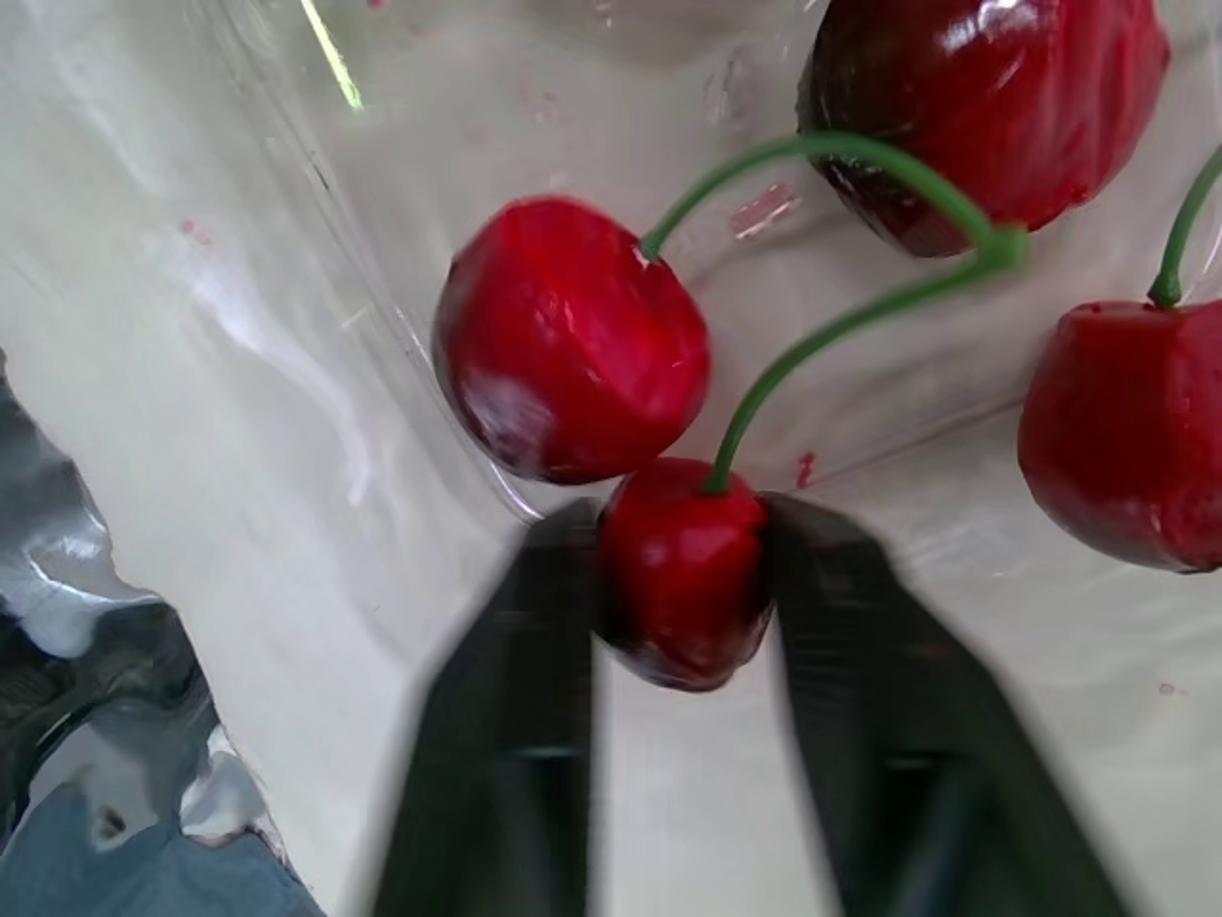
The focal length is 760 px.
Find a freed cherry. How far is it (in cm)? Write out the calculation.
Pixel: (569, 342)
Edge pixels: (466, 248), (666, 448)
Apparent size = √((666 - 466)² + (448 - 248)²) = 283 px
True size ≈ 2.9 cm
Distance from the camera = focal length · true size / apparent size = 760 · 2.9 / 283 = 7.8 cm
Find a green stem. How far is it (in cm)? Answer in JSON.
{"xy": [1165, 285], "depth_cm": 8.7}
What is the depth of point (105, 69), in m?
0.090
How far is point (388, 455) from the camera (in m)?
0.107
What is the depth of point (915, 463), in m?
0.100
